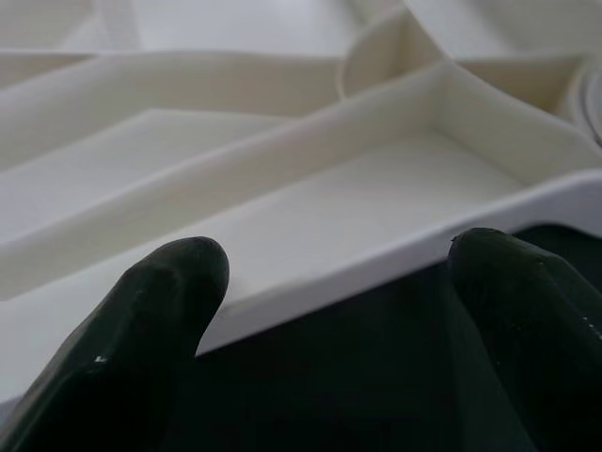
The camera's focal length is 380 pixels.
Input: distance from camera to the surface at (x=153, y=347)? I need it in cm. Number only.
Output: 6.3
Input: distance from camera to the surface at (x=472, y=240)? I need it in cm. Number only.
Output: 9.2
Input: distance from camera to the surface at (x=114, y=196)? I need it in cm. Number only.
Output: 13.2
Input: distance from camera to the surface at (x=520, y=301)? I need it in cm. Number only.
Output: 6.9
